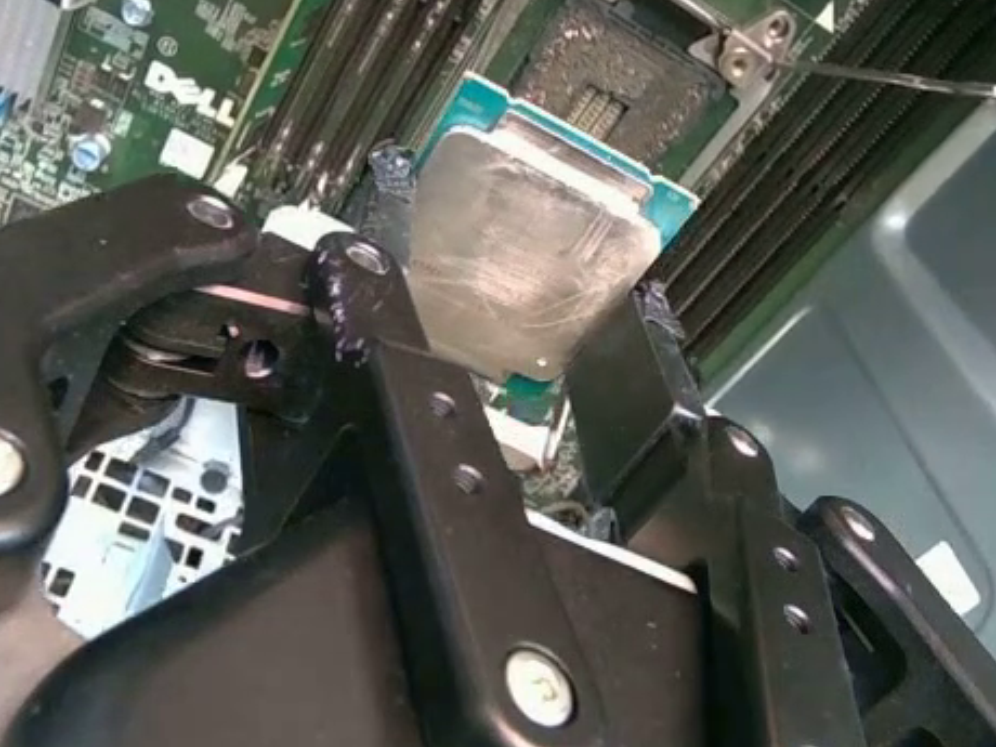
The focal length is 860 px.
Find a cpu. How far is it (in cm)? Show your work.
Location: (525, 245)
Edge pixels: (413, 189), (615, 298)
Apparent size = √((615 − 413)² + (298 − 189)²) = 230 px
Physical size ≈ 4.0 cm
Depth = focal length × physical size ÷ apparent size = 860 × 4.0 ÷ 230 = 15.0 cm
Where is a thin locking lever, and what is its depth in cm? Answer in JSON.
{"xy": [899, 81], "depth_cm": 23.0}
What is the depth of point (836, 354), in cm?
24.9
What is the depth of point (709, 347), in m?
0.286
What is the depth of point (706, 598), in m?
0.090
